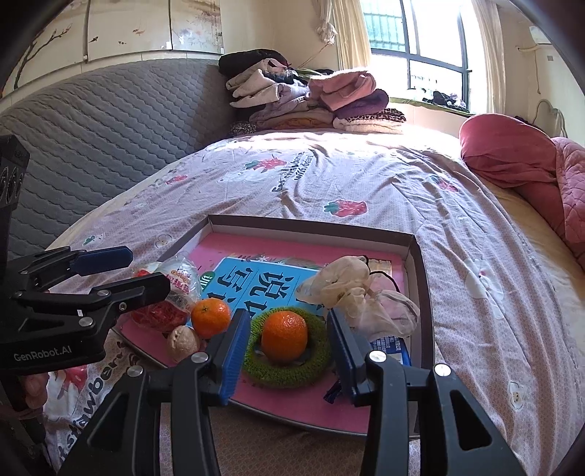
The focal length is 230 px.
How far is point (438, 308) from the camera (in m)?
0.193
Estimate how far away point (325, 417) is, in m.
0.129
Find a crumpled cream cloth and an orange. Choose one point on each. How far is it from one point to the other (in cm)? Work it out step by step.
Crumpled cream cloth: pixel (351, 289), depth ≈ 14.5 cm
Orange: pixel (284, 335), depth ≈ 15.6 cm
Gap in the image plane ≈ 5.7 cm
Depth gap = 15.6 - 14.5 = 1.1 cm
Straight-line distance = sqrt(gap in the image plane^2 + depth gap^2) = sqrt(5.7^2 + 1.1^2) = 5.8 cm
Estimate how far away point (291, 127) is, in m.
1.075
